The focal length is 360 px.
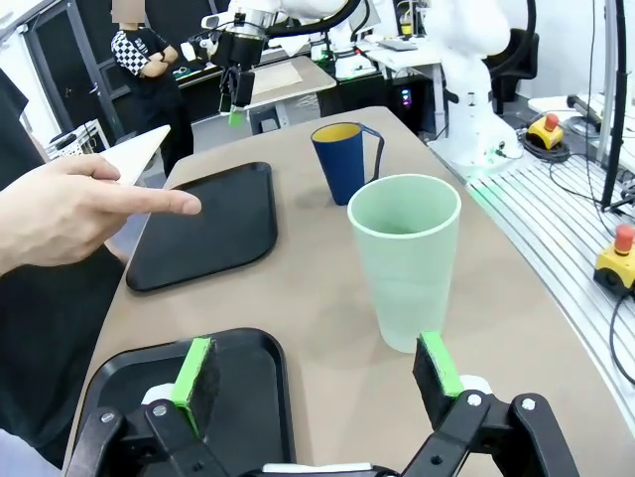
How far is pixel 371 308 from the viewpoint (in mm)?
402

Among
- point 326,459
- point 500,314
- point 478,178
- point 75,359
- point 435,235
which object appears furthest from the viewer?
point 478,178

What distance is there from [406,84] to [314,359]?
2634 mm

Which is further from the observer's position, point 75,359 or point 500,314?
point 75,359

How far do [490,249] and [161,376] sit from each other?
0.438 meters

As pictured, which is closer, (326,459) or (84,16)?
(326,459)

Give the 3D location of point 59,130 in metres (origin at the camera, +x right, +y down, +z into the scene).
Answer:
(-3.917, -1.739, 4.279)

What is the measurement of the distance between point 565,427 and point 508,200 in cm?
58.1

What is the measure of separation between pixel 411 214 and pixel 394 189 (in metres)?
0.029

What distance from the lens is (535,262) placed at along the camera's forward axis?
1.851 ft

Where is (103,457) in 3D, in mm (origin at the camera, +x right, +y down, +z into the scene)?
(-55, 54, 69)

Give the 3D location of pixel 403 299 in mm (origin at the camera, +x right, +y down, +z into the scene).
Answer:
(71, 44, 286)

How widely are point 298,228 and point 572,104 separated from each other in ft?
3.176

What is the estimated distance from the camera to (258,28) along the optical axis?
541 millimetres

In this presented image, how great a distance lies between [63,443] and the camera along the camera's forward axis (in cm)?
36.5

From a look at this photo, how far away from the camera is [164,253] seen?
58.3 cm

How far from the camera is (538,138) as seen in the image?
2.738 feet

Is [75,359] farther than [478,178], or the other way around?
[478,178]

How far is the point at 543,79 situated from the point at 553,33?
0.493 meters

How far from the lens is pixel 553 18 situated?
81.96 inches

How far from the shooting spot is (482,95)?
0.725m

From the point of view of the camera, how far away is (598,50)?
174.3 centimetres

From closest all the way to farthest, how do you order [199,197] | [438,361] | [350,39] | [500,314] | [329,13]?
[438,361] < [500,314] < [329,13] < [199,197] < [350,39]
